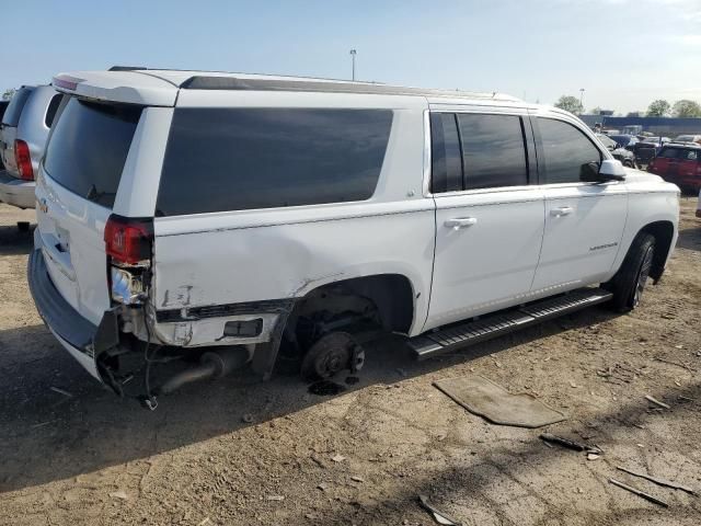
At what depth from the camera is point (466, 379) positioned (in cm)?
413

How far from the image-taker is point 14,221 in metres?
8.92

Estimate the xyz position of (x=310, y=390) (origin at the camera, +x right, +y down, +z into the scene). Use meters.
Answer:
(-0.27, 0.87, 3.81)

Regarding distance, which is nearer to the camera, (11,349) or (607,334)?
(11,349)

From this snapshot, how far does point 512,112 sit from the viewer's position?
4258mm

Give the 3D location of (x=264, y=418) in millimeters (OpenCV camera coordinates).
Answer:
(-537, 968, 3484)

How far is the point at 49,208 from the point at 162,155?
44.9 inches

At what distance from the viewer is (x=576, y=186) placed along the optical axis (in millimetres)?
4641

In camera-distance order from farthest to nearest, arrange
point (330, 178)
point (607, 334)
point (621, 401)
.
point (607, 334)
point (621, 401)
point (330, 178)

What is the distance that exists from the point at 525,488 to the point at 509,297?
1.75 metres

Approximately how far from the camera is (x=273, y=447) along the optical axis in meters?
3.19

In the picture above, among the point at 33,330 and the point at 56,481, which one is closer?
the point at 56,481

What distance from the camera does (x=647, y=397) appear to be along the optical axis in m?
4.04

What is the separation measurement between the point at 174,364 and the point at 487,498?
228 centimetres

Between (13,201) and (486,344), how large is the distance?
6020mm

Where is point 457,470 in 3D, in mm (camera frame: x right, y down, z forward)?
(586, 1139, 3061)

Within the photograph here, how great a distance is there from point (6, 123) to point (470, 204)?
6.55 m

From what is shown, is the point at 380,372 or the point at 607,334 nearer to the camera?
the point at 380,372

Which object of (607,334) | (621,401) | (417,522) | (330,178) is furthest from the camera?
(607,334)

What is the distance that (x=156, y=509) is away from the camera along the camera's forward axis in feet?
8.75

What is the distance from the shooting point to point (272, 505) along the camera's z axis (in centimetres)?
272

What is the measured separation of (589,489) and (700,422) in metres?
1.31

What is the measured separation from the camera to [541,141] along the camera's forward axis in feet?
14.5
